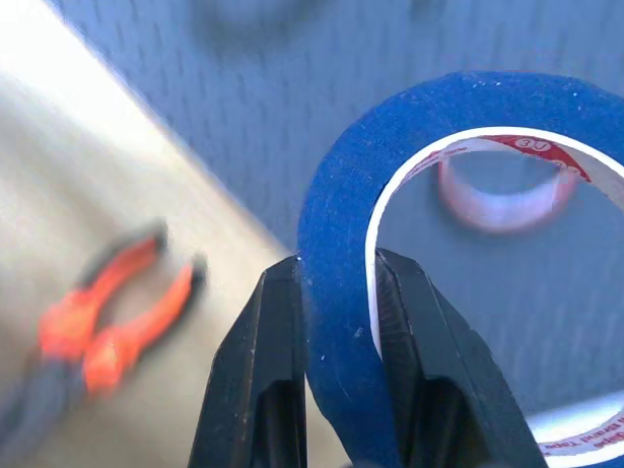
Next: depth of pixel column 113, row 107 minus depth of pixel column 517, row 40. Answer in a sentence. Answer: It's 71 mm deeper.
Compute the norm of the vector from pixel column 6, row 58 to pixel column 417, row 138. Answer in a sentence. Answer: It's about 300 mm.
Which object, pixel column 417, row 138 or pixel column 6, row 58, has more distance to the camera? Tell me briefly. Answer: Pixel column 6, row 58, by depth.
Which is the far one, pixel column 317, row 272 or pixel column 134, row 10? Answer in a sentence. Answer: Pixel column 134, row 10, it's more distant.
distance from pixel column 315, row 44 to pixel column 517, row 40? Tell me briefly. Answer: About 120 mm, straight-line.
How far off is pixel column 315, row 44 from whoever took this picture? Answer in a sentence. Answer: It's roughly 254 mm from the lens.
